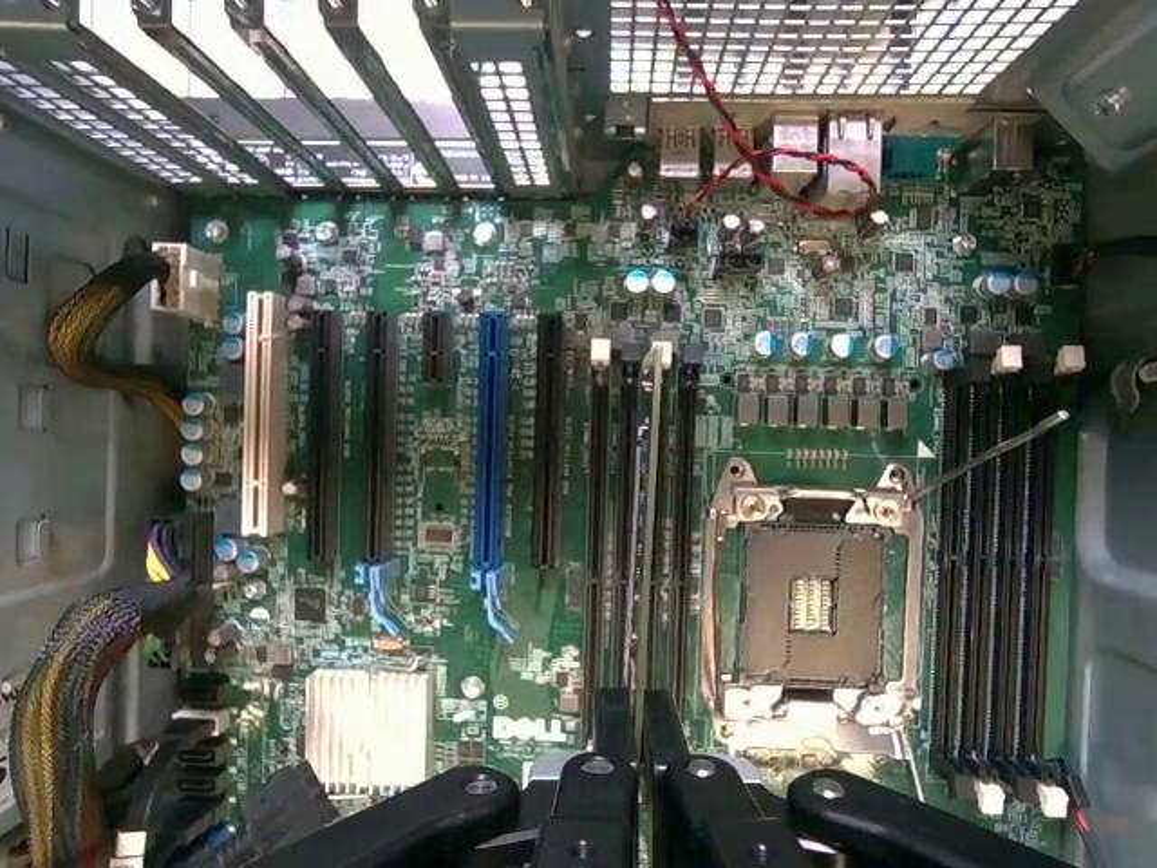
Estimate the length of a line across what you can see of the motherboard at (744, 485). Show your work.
Real span ≈ 31.7 cm
Endpoints: (186, 465), (1073, 497)
Span in pixels = √((1073 - 186)² + (497 - 465)²) = 888 px
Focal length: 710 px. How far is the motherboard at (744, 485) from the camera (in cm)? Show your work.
Distance = focal length · real span / span in pixels = 710 · 31.7 / 888 = 25.3 cm
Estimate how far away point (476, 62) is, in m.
0.16
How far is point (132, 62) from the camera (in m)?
0.17
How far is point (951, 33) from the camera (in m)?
0.18
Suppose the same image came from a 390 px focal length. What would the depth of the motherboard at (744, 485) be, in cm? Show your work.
Distance = focal length · real span / span in pixels = 390 · 31.7 / 888 = 13.9 cm
